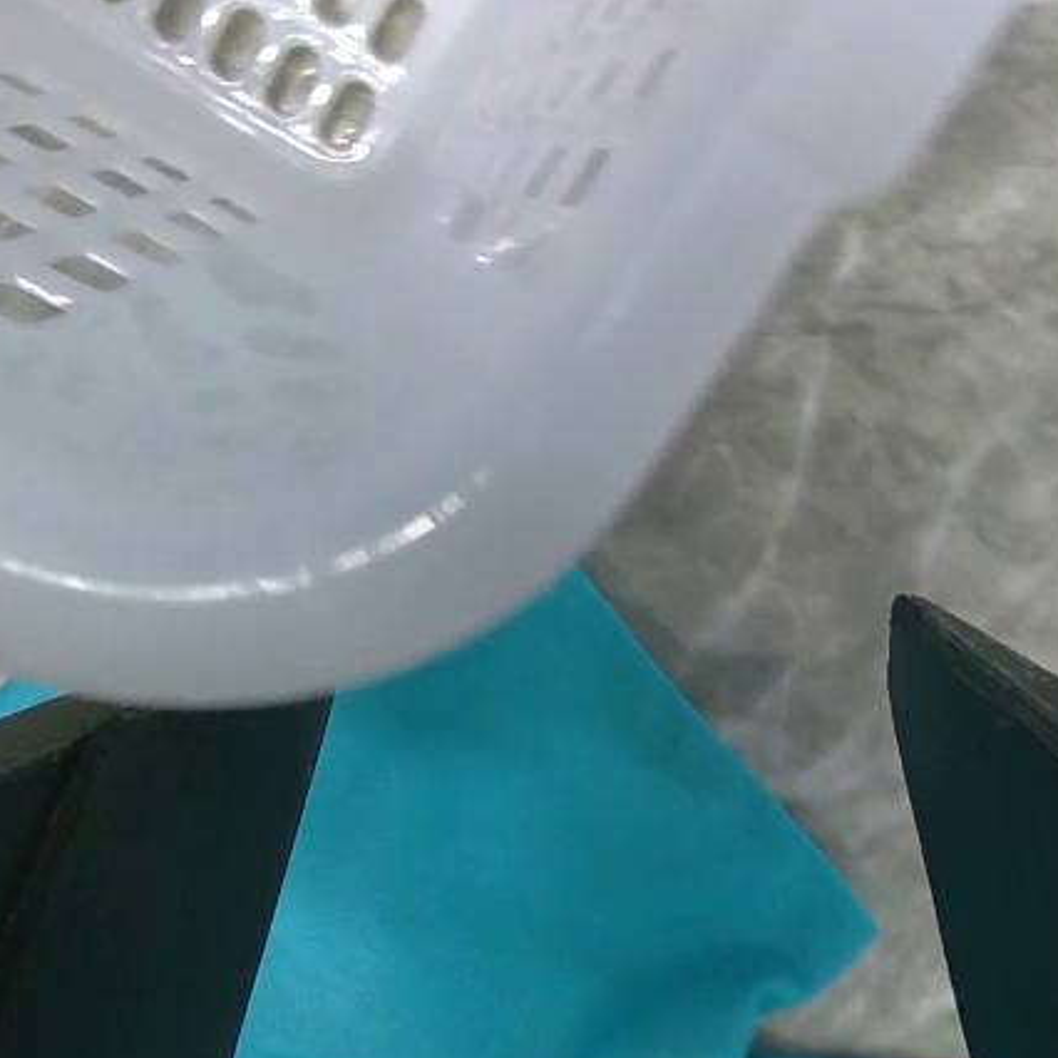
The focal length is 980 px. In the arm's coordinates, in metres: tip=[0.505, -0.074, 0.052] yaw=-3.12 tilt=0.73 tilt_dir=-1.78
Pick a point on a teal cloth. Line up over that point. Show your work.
Teal cloth: pixel (545, 890)
Spot straight below the gripper: (583, 563)
Error right in the image: about -0.007 m
Error up in the image: about -0.067 m
Image right, in the arm's axes = (cos(yaw), sin(yaw)) = (cos(-3.12), sin(-3.12)) = (-1.000, -0.022)
Image up, in the arm's axes = (-sin(yaw), cos(yaw)) = (0.022, -1.000)
Move = error right * image right + error up * image up = -0.007 * (-1.000, -0.022) + (-0.067) * (0.022, -1.000) = (0.006, 0.067) m
Target = tip + move = (0.505, -0.074) + (0.006, 0.067) = (0.511, -0.007) m
Distance to move = sqrt(0.006^2 + 0.067^2) = 0.067 m
Lined up before the move (within 0.02 m)? 0.067 >= 0.02, so no
